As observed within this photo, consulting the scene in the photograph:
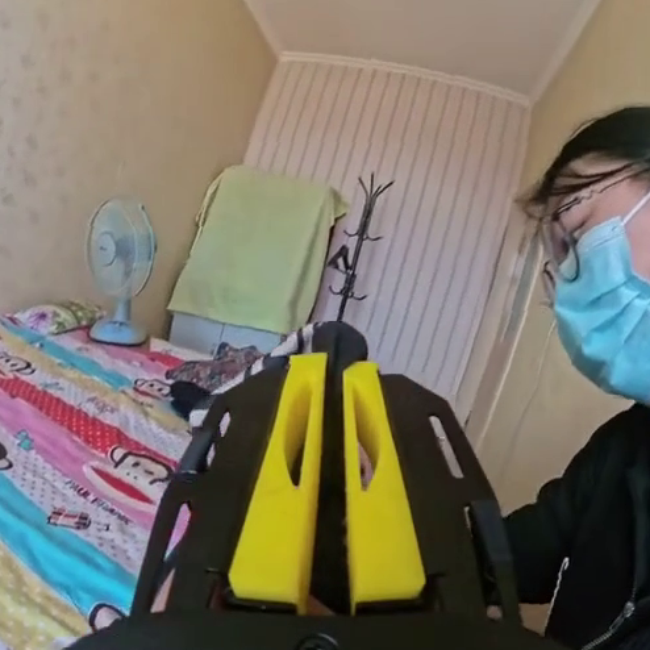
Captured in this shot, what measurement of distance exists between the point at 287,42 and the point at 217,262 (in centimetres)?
201.1

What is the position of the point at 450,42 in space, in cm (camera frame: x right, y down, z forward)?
(90.7, -212.0, 224.3)

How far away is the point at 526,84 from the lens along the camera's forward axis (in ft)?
7.874

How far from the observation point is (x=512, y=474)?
1432 mm

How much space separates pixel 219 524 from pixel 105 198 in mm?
2243

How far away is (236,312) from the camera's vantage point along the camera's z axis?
2.551m

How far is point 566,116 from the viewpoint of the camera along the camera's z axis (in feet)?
5.895

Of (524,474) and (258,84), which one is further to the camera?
(258,84)

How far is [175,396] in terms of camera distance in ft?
3.570

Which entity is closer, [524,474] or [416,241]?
[524,474]

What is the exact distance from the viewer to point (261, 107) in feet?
9.658

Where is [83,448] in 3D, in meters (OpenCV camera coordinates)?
(-0.576, 0.276, 0.740)

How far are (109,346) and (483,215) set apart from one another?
266.3 centimetres

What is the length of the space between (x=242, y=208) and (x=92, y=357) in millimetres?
1706

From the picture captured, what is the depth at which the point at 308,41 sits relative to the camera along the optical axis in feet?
8.609

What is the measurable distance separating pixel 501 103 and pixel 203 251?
2691 millimetres

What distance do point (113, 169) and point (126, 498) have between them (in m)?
1.844

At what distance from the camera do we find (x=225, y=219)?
2.675 m

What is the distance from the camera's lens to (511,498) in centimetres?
135.5

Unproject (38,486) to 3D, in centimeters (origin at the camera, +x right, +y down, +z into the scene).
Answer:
(-57.1, 30.0, 55.8)

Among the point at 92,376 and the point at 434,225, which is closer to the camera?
the point at 92,376
